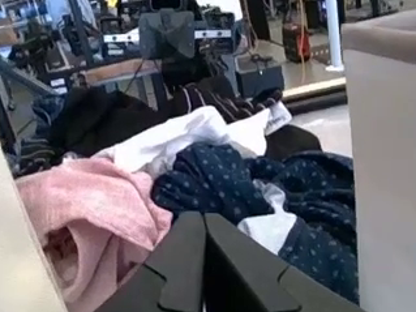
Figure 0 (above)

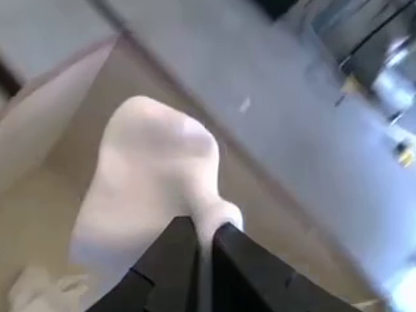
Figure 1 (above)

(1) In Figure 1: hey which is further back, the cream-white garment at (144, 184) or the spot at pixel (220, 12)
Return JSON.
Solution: {"value": "spot at pixel (220, 12)"}
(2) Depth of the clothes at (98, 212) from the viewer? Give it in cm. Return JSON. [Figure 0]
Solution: {"value_cm": 29.3}
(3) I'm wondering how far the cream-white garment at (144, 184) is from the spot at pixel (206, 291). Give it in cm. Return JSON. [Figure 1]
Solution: {"value_cm": 3.3}
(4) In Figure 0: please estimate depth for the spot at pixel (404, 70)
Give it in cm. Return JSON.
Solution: {"value_cm": 14.5}
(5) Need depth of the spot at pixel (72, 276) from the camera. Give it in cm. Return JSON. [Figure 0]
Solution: {"value_cm": 29.8}
